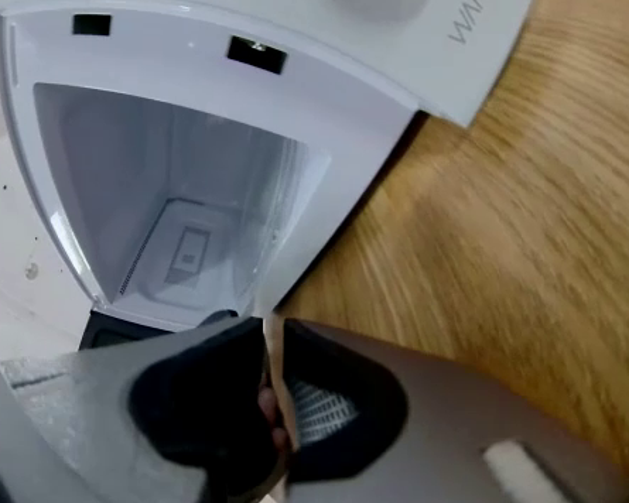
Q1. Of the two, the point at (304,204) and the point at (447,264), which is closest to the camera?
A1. the point at (447,264)

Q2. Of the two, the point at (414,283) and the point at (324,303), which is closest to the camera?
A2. the point at (414,283)

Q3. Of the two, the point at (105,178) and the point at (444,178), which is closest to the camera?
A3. the point at (444,178)

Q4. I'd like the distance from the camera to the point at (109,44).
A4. 1.4 inches

